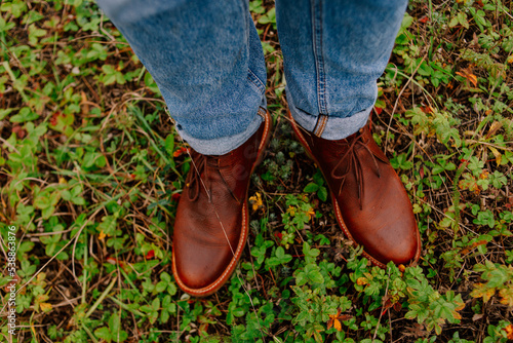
- camera depth of the brown leather boot at column 215, row 216: 51.5 centimetres
- farther from camera (the jean cuff at column 223, row 141 vs the boot sole at column 244, row 225): the boot sole
- point-to-point distance the brown leather boot at column 215, row 216–the jean cuff at column 223, row 141: 12.6 centimetres
- the point at column 178, row 163 depth: 61.3 centimetres
- the point at column 135, row 40 z distance from camera: 30.7 centimetres
- depth at the point at column 110, row 53: 69.8 centimetres
- the point at column 512, row 233 depth from viewpoint: 50.6 centimetres
